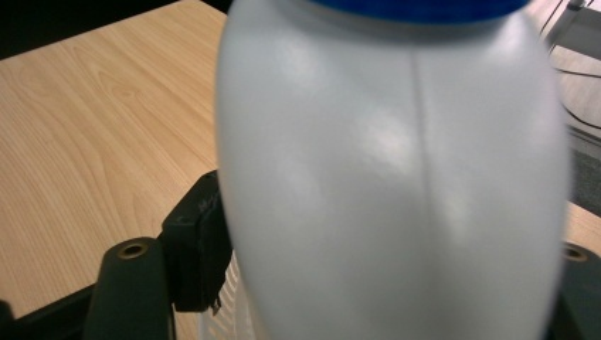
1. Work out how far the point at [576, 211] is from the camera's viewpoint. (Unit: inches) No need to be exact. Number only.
10
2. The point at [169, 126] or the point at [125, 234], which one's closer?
point at [125, 234]
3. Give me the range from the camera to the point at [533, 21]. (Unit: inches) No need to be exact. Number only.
62
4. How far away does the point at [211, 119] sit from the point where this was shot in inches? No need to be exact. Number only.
13
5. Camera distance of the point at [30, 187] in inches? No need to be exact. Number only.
10
